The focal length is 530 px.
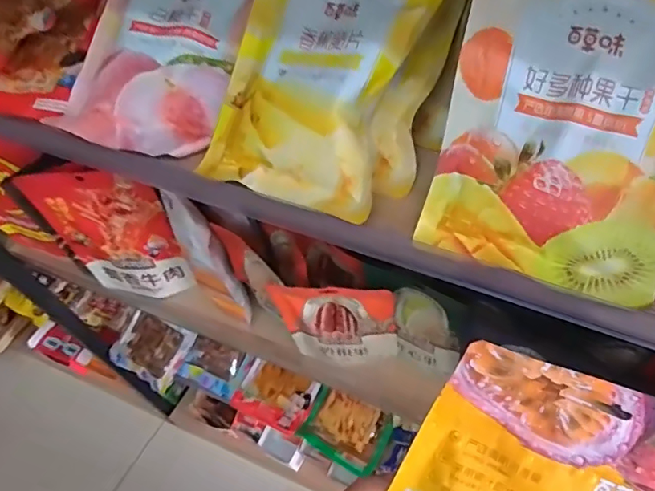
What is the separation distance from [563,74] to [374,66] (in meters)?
0.138

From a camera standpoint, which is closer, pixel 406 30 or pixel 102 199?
pixel 406 30

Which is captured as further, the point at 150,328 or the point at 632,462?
the point at 150,328

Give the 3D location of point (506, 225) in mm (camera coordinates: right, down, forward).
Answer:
(125, -13, 352)

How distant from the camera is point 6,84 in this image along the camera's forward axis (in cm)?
55.4

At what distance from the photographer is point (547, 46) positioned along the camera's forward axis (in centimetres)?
33.3

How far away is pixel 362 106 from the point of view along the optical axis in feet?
1.328

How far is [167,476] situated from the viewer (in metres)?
1.485

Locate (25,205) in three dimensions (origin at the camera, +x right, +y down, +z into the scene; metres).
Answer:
(-0.385, -0.048, 0.766)

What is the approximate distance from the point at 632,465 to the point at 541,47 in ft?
0.855

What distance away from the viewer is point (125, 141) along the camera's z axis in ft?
1.612

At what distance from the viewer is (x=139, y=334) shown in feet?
3.780

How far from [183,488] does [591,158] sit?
147.1 cm

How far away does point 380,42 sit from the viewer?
1.333ft

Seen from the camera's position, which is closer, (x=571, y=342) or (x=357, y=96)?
(x=357, y=96)

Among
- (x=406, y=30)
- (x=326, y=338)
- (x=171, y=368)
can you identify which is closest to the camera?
(x=406, y=30)

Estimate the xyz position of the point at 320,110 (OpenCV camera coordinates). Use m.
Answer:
(-0.002, -0.098, 0.400)

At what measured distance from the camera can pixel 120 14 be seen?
21.15 inches

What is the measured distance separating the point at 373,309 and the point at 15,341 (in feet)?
4.606

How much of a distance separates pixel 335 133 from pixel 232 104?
0.116 metres

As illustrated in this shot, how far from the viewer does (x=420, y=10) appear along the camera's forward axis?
39.8cm

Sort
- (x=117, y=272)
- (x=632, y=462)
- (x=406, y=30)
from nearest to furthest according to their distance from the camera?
(x=632, y=462)
(x=406, y=30)
(x=117, y=272)

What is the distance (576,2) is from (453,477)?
0.995 ft
